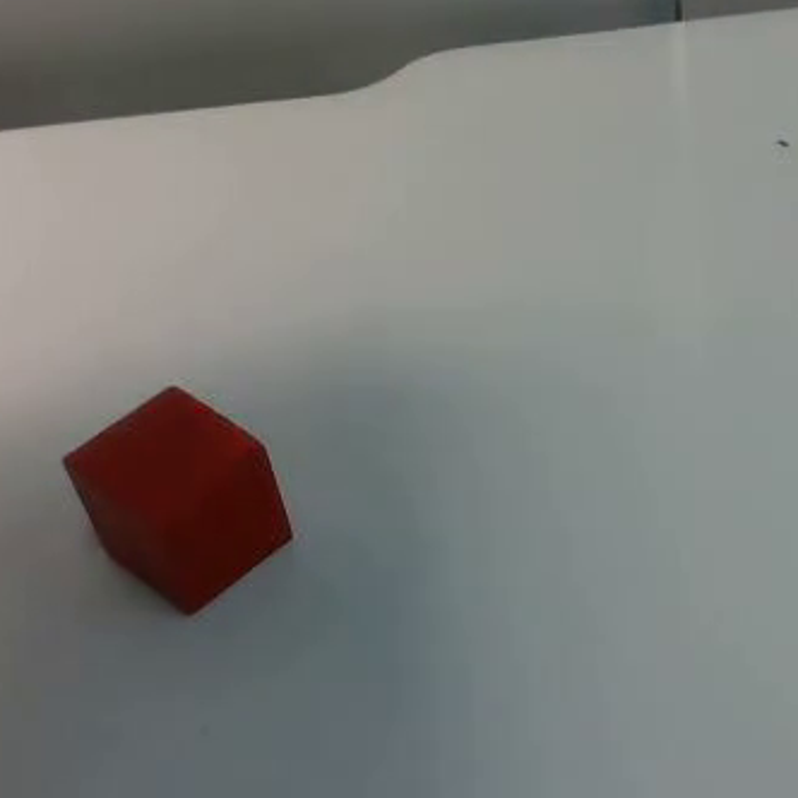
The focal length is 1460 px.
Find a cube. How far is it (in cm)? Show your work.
Position in the image: (176, 496)
Edges: (126, 416), (240, 577)
Size in the image = sqrt((240 - 126)^2 + (577 - 416)^2) = 197 px
Physical size ≈ 6.8 cm
Depth = focal length * physical size / size in the image = 1460 * 6.8 / 197 = 50.4 cm
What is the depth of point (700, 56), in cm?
72.8
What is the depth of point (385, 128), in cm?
71.0
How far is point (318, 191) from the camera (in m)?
0.681
